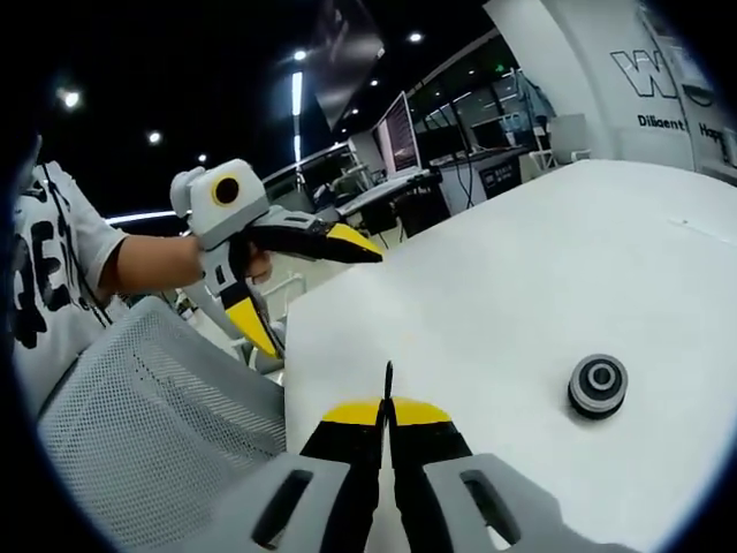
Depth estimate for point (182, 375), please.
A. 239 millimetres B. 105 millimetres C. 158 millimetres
C
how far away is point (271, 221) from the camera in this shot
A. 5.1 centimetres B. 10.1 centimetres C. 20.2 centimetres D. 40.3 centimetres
C
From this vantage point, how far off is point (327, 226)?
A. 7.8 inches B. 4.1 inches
A
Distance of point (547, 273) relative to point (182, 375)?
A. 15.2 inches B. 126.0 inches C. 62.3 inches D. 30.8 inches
A
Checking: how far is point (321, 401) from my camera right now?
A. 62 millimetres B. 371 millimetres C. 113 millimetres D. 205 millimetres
D
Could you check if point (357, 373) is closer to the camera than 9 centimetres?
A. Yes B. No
B
